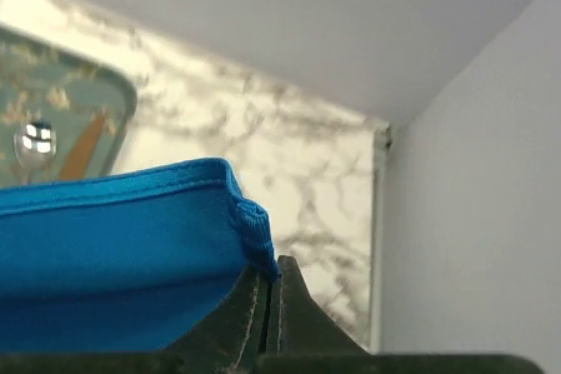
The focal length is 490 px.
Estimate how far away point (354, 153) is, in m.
0.673
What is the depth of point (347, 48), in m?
0.635
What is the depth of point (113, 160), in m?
0.518
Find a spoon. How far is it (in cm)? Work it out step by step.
Location: (34, 140)
Endpoints: (34, 121), (34, 171)
Span in the image = 171 - 121 = 50 px
True span ≈ 5.1 cm
Depth = focal length × true span / span in the image = 490 × 5.1 / 50 = 50.0 cm
